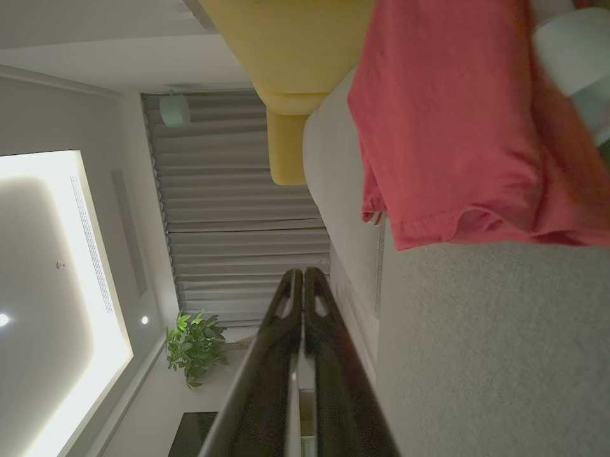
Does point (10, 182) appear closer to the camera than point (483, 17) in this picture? no
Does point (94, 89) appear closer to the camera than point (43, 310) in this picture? no
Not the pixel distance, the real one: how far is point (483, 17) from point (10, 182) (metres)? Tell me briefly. Looks like 3.03 m.
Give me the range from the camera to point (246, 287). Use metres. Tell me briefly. Around 4.10 m.
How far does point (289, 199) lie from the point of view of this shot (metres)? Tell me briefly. Its depth is about 3.82 m.
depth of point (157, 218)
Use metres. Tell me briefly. Somewhere near 3.77 m.
